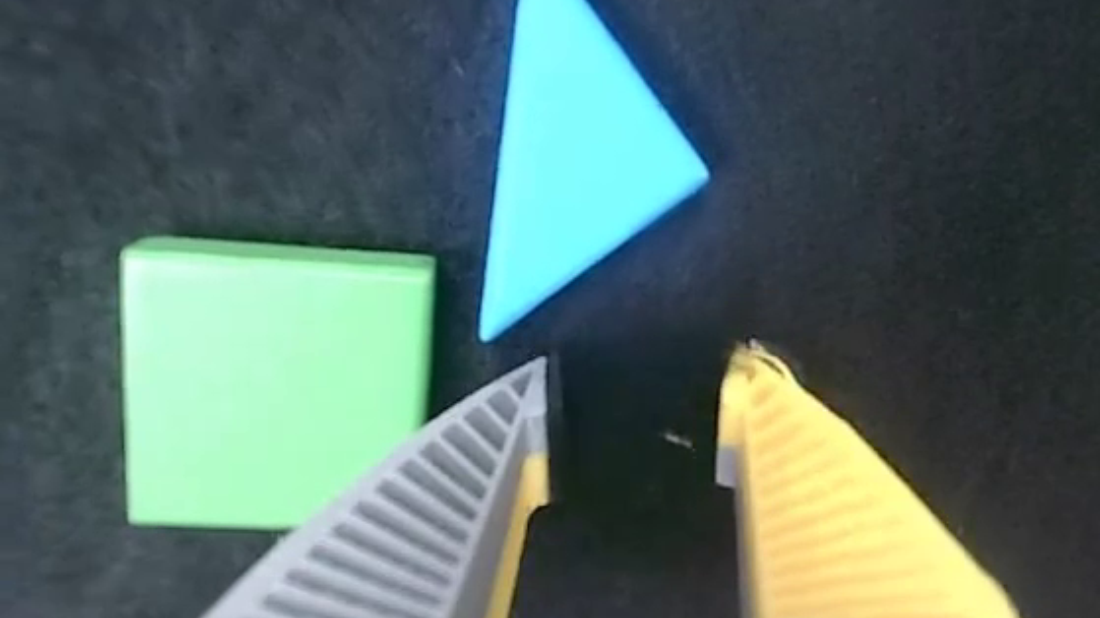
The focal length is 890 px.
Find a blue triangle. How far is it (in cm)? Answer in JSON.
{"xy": [597, 162], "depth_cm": 10.4}
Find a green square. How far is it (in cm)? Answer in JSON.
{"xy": [278, 359], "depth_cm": 10.8}
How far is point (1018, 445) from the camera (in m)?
0.128
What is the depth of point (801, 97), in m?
0.112
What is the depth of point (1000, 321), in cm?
12.3
